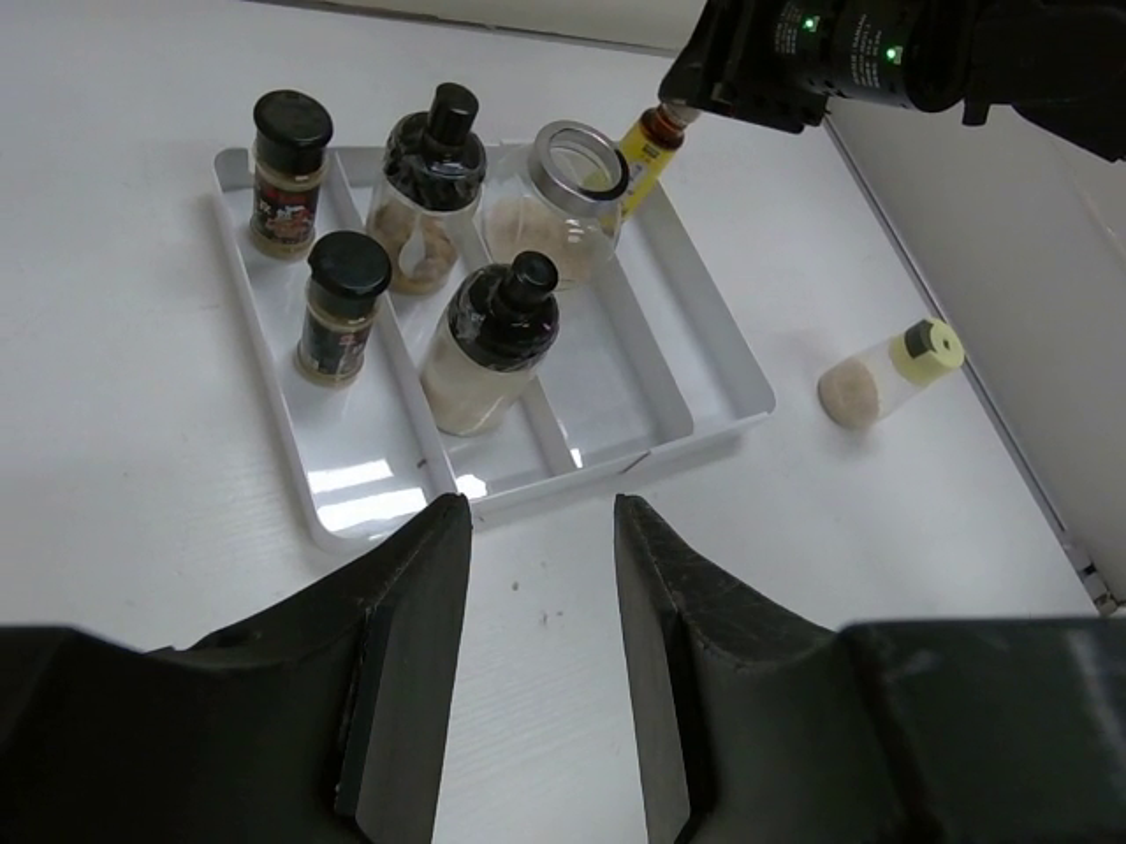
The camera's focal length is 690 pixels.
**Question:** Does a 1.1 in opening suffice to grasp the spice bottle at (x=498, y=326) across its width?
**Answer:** Nope.

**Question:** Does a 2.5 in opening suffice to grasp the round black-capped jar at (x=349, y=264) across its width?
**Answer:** Yep.

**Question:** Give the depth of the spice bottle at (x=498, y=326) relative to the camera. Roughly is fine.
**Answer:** The depth of the spice bottle at (x=498, y=326) is 14 in.

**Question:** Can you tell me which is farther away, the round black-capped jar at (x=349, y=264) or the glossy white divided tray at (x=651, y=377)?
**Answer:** Seen from the camera, of the round black-capped jar at (x=349, y=264) and the glossy white divided tray at (x=651, y=377) the further one is the glossy white divided tray.

